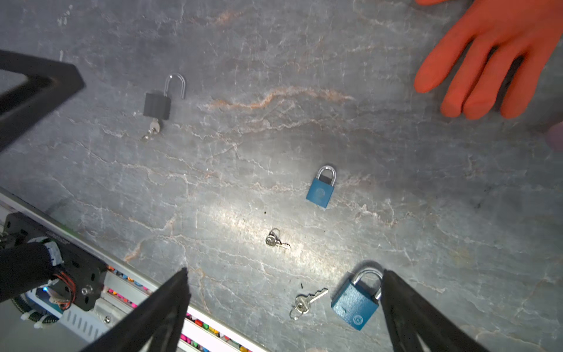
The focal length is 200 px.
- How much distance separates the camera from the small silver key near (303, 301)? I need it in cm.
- 23.3 cm
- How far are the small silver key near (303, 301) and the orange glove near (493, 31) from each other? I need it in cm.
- 31.6 cm
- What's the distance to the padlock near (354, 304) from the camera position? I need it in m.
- 0.210 m
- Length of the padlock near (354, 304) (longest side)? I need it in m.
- 0.063 m
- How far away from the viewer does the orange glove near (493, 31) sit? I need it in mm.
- 177 mm
